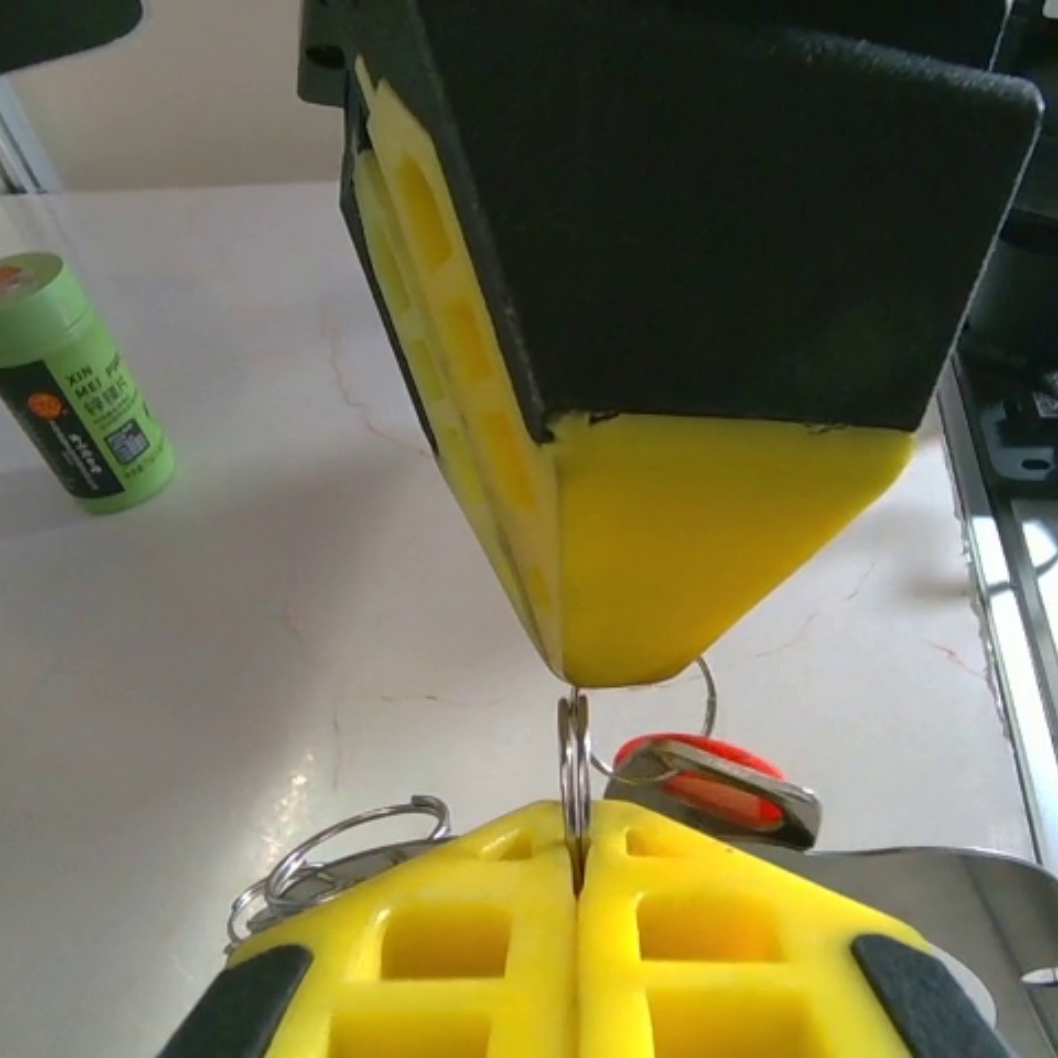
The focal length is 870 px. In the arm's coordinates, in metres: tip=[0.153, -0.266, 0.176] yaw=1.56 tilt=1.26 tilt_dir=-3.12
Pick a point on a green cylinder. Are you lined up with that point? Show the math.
Green cylinder: pixel (20, 309)
Going straight down, the gripper lands: below the picture
Gap right in the picture ~ -0.222 m
Gap up in the picture ~ 0.254 m
Picture right, in the arm's axes = (cos(yaw), sin(yaw)) = (cos(1.56), sin(1.56)) = (0.011, 1.000)
Picture up, in the arm's axes = (-sin(yaw), cos(yaw)) = (-1.000, 0.011)
Move = gap right * picture right + gap up * picture up = -0.222 * (0.011, 1.000) + 0.254 * (-1.000, 0.011) = (-0.256, -0.219) m
New position = tip + move = (0.153, -0.266) + (-0.256, -0.219) = (-0.103, -0.485) m
Length of the move = sqrt((-0.256)**2 + (-0.219)**2) = 0.337 m
Lined up (within 0.02 m)? 0.337 >= 0.02, so no
